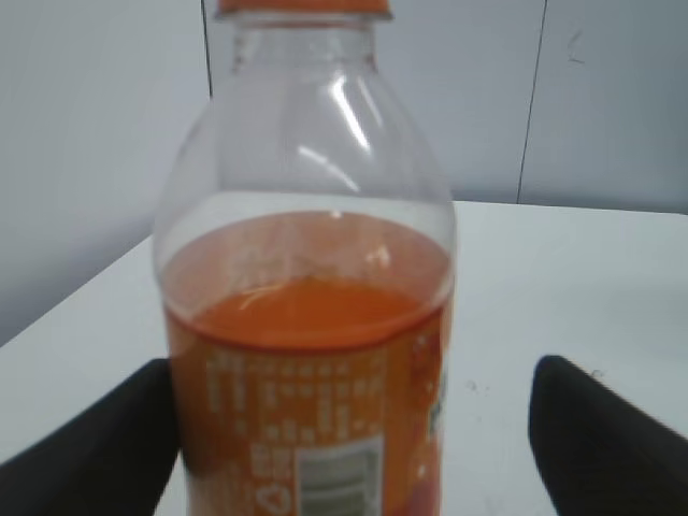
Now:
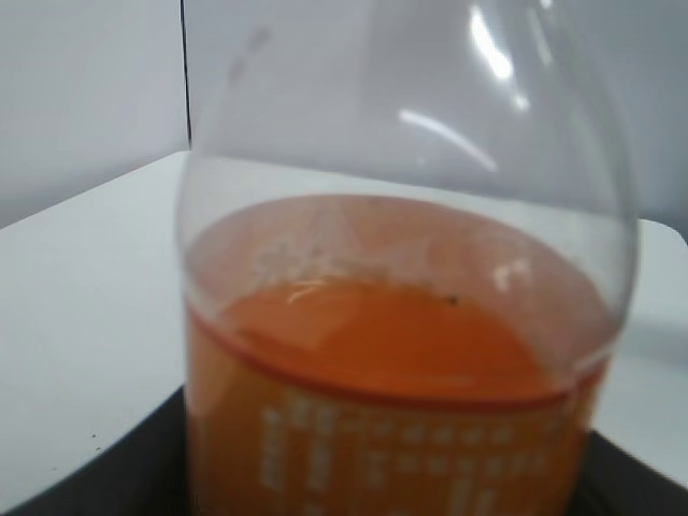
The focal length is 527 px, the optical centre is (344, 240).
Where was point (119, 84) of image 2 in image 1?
[166, 126]
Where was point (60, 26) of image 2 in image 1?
[116, 75]
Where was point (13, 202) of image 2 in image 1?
[87, 255]
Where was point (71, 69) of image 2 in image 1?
[127, 117]
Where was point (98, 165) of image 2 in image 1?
[153, 208]
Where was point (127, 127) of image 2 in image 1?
[175, 168]
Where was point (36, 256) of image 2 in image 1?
[141, 307]
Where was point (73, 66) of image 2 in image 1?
[129, 113]
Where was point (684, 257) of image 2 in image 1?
out of view
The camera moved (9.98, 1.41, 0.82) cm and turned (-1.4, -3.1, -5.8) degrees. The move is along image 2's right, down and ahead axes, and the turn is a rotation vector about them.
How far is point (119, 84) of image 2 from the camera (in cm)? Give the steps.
Same point in image 1: (166, 126)
Lens distortion: small
With the camera's turn undone = (166, 126) rotated by (1.4, 3.1, 5.8) degrees = (209, 99)
Shift in x = 209 - 119 = 90 px
Pixels from centre = 209 - 344 = -135 px
Depth = (focal length · move right - pixels from centre · move ahead) / shift = (527 · 9.98 - (-135) · 0.82) / 90 = (5259.46 - (-110.7)) / 90 = 5370.16 / 90 = 59.7 cm
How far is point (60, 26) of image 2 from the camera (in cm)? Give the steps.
Same point in image 1: (116, 75)
Lens distortion: small
With the camera's turn undone = (116, 75) rotated by (1.4, 3.1, 5.8) degrees = (165, 44)
Shift in x = 165 - 60 = 105 px
Pixels from centre = 165 - 344 = -179 px
Depth = (focal length · move right - pixels from centre · move ahead) / shift = (527 · 9.98 - (-179) · 0.82) / 105 = (5259.46 - (-146.78)) / 105 = 5406.24 / 105 = 51.5 cm
